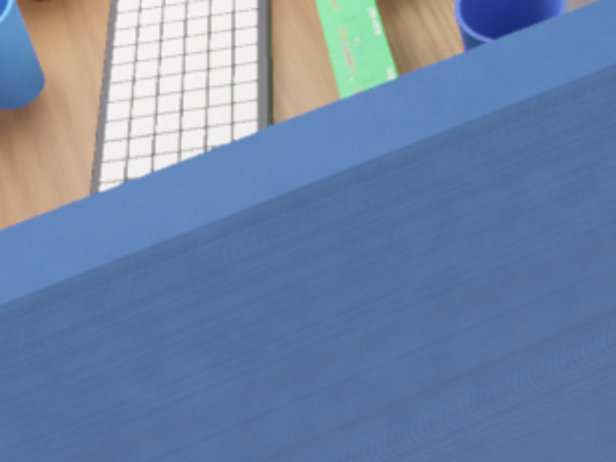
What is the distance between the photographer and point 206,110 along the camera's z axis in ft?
2.607

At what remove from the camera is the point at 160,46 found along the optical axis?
84.2cm

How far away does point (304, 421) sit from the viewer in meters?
0.318

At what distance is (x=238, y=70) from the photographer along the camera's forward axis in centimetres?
80.7

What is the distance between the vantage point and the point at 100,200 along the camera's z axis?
0.806 feet

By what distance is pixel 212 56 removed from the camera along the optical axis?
32.32 inches
